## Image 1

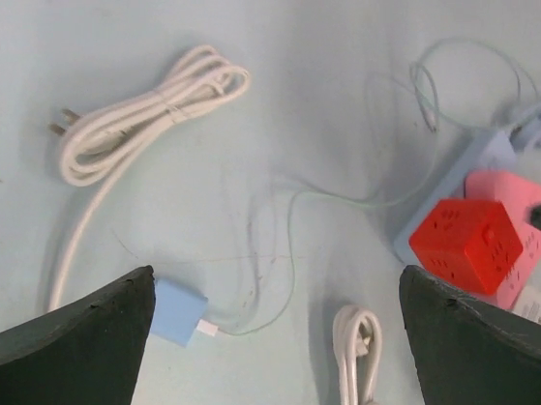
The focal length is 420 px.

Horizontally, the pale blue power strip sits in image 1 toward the right.
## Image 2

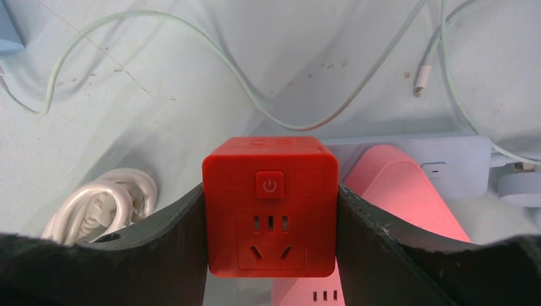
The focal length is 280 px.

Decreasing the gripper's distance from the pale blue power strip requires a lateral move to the left.
